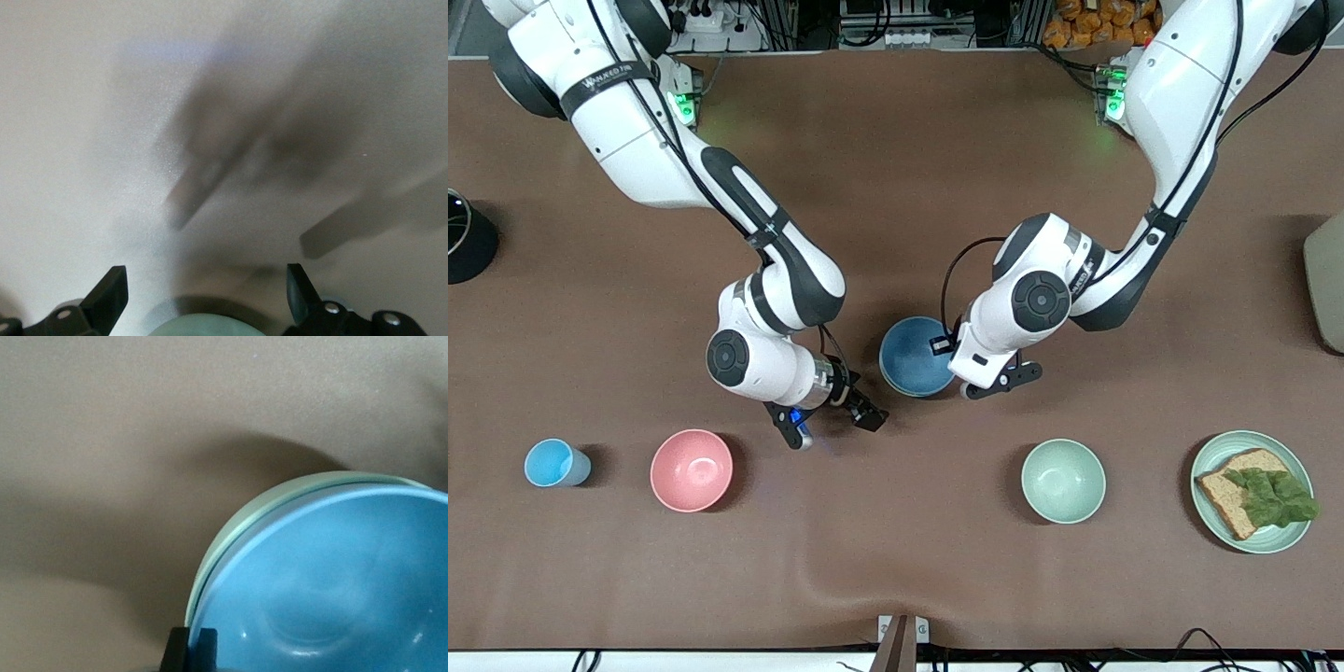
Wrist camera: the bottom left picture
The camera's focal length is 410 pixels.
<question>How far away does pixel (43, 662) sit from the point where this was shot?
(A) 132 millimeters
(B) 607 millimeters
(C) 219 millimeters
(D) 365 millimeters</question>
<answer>(C) 219 millimeters</answer>
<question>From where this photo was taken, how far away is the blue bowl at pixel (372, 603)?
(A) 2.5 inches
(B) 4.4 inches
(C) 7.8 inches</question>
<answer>(C) 7.8 inches</answer>
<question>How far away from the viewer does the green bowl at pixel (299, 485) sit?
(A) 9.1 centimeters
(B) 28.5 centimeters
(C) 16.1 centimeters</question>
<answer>(C) 16.1 centimeters</answer>
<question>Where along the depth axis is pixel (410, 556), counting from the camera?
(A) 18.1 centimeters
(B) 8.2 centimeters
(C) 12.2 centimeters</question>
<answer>(A) 18.1 centimeters</answer>
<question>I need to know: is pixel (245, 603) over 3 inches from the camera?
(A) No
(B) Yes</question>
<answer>(B) Yes</answer>
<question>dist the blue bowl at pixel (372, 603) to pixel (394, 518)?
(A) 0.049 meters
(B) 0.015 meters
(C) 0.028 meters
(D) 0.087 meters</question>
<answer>(A) 0.049 meters</answer>
